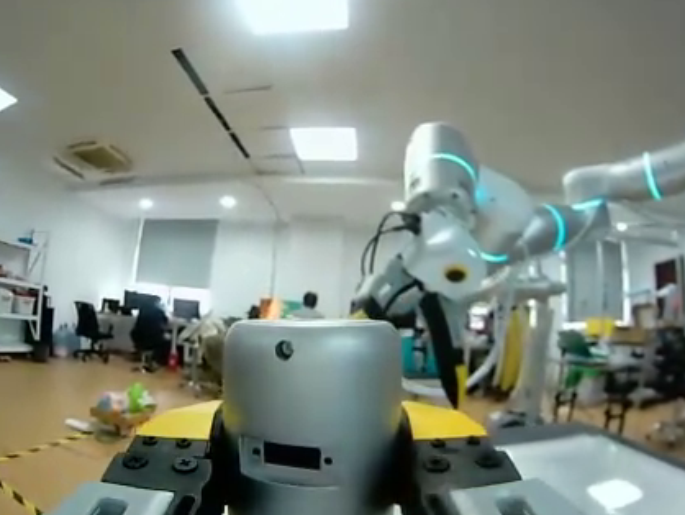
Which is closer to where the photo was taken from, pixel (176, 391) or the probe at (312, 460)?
probe at (312, 460)
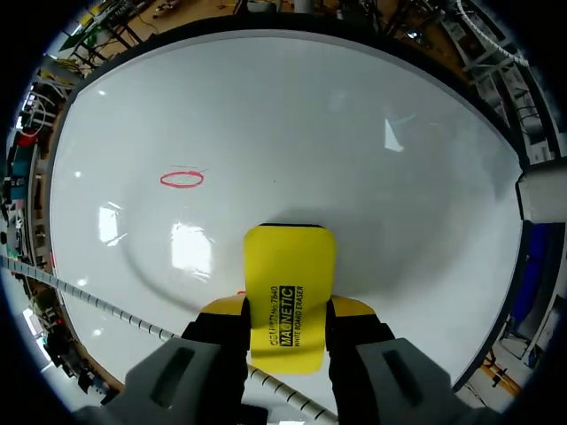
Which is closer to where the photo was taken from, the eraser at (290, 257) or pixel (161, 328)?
eraser at (290, 257)
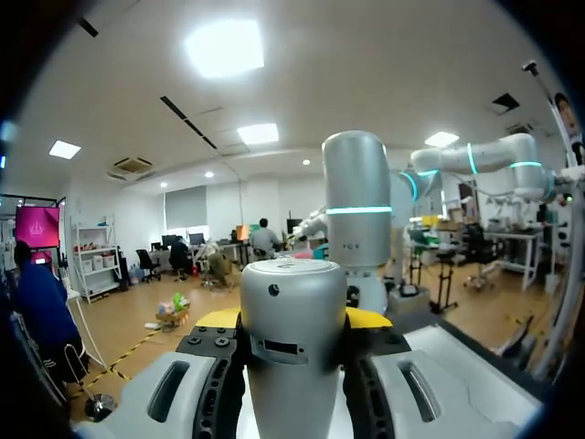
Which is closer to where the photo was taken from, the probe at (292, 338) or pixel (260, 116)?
probe at (292, 338)
